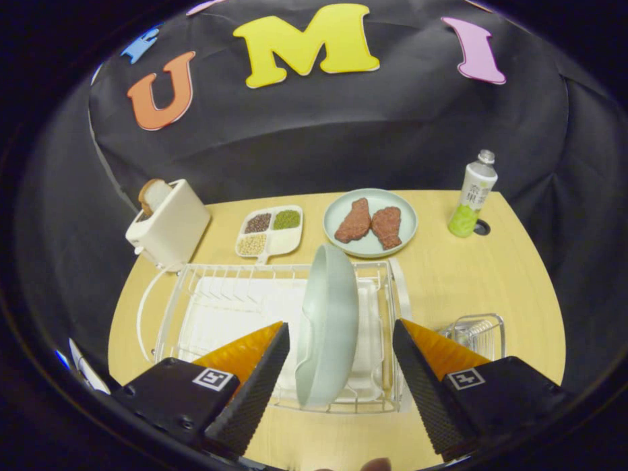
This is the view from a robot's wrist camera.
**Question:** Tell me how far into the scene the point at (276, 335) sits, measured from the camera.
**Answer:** 4.8 in

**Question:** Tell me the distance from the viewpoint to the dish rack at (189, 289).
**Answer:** 17.0 in

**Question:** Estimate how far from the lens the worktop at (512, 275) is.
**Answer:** 12.1 in

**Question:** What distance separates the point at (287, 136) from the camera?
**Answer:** 21.8 in

